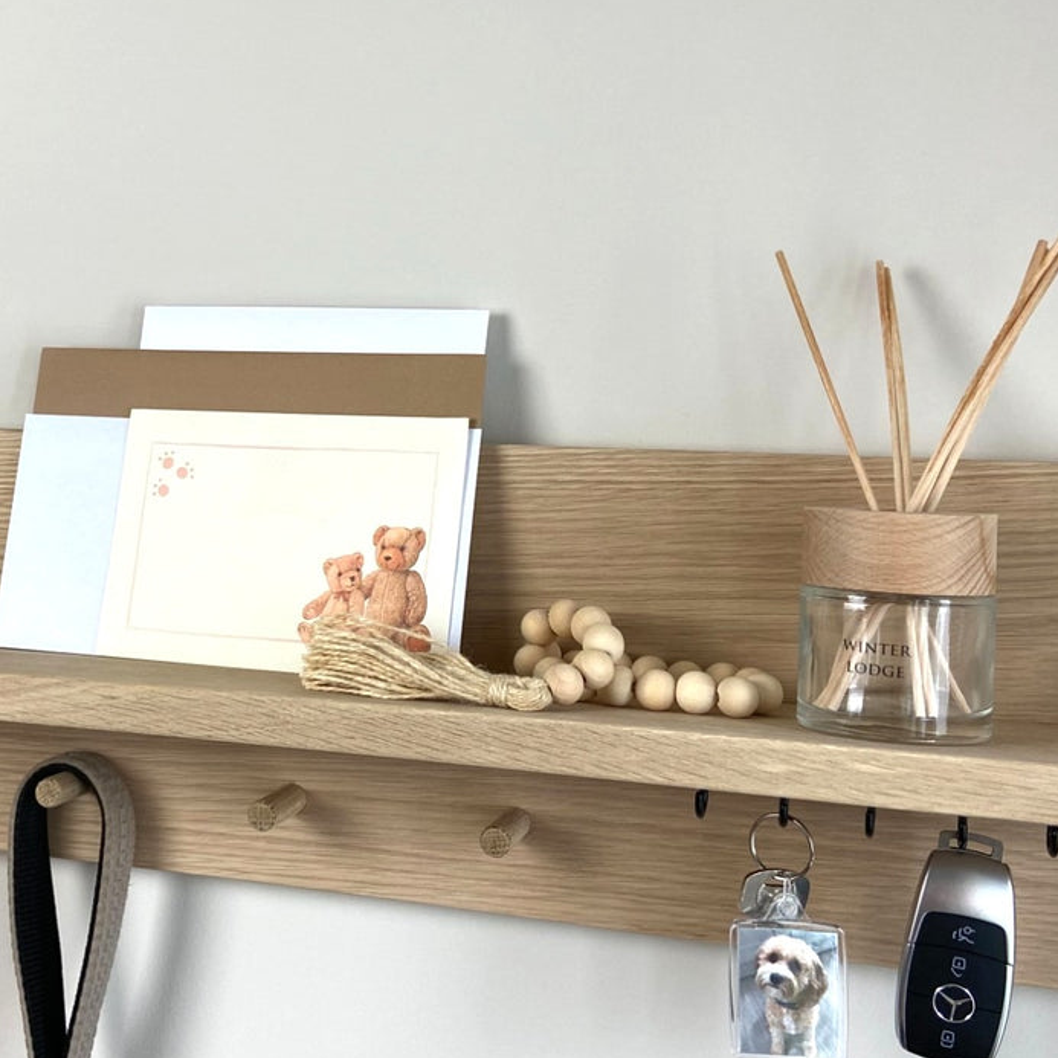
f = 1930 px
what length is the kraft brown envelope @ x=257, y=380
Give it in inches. About 7 inches
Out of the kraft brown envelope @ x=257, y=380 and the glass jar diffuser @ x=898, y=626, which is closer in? The glass jar diffuser
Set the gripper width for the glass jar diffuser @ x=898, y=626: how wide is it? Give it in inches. About 3 inches
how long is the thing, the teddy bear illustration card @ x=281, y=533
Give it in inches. About 6 inches
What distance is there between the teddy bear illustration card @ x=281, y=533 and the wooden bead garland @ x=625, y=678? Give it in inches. About 6 inches
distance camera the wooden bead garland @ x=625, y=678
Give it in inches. About 29 inches
